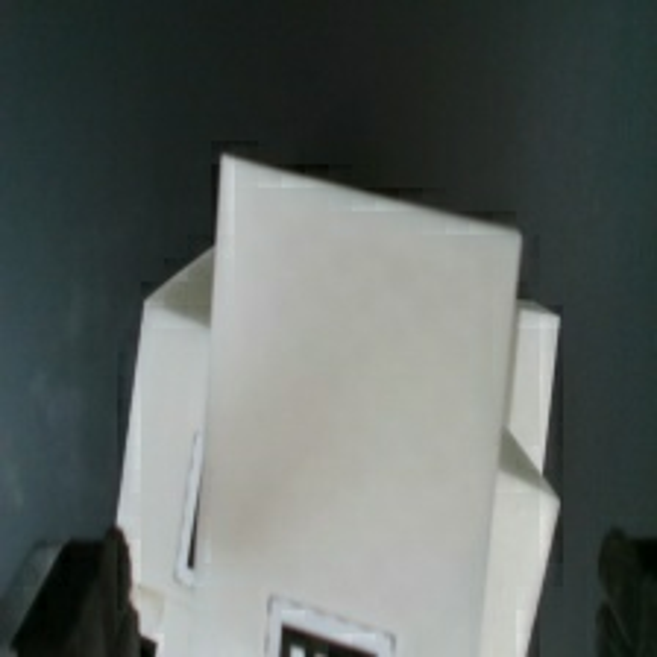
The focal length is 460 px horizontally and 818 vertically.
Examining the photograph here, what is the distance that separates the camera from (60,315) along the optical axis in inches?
9.31

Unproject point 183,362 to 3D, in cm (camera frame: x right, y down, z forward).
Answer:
(-4.1, 0.6, 12.6)

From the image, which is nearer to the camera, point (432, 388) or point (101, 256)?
point (432, 388)

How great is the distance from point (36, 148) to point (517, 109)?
0.240 m

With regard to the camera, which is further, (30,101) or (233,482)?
(30,101)

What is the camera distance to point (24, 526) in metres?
0.248

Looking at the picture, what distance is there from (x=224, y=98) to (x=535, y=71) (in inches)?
6.16

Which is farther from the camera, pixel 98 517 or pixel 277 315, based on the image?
pixel 98 517

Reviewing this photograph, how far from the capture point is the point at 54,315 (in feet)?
0.776

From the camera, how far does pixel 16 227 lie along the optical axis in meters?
0.231

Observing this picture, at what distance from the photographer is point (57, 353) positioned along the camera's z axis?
0.783ft

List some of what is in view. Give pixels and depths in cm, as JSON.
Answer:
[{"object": "cabinet", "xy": [353, 353], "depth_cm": 10.0}]

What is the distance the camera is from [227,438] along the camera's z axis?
0.334 feet

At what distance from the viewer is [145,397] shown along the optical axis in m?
0.128

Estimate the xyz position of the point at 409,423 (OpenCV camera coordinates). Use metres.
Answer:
(0.017, 0.012, 0.102)

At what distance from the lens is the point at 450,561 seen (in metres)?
0.106

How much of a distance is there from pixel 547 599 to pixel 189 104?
250 millimetres

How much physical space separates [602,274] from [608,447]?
2.21 inches
